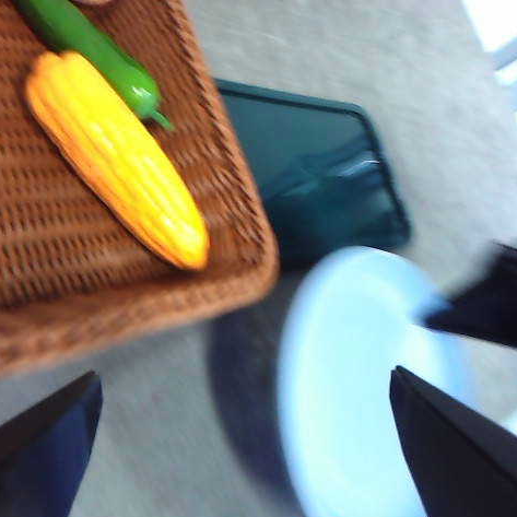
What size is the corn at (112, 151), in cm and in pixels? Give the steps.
Physical size ~ 14.8 cm
Edges: (38, 58), (203, 267)
Size in pixels = sqrt((203 - 38)**2 + (267 - 58)**2) = 266 px
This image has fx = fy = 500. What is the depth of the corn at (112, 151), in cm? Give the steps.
Distance = focal length * physical size / size in pixels = 500 * 14.8 / 266 = 27.8 cm
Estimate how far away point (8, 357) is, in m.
0.195
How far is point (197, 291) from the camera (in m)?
0.263
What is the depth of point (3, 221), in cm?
26.5
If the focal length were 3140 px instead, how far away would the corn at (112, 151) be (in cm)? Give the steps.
Distance = focal length * physical size / size in pixels = 3140 * 14.8 / 266 = 174.7 cm
